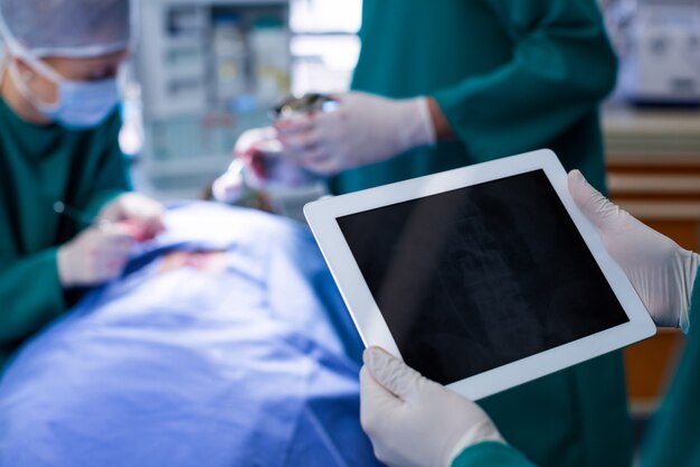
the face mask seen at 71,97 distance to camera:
133 cm.
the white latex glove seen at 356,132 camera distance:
126 cm.
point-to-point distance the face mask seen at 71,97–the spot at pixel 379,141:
39 cm.
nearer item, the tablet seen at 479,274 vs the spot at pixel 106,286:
The tablet seen at 479,274.
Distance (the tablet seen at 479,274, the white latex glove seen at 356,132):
37 cm.
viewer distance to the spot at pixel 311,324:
121 cm.
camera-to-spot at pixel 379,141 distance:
127 cm.
